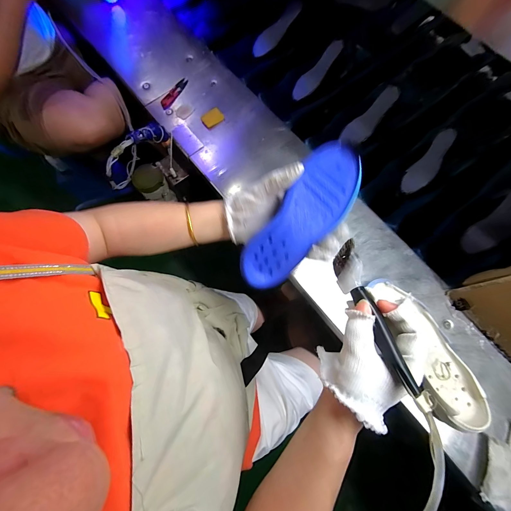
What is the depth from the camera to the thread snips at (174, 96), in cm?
65.4
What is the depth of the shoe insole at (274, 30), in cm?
73.3
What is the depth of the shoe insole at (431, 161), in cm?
62.0
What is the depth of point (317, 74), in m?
0.68
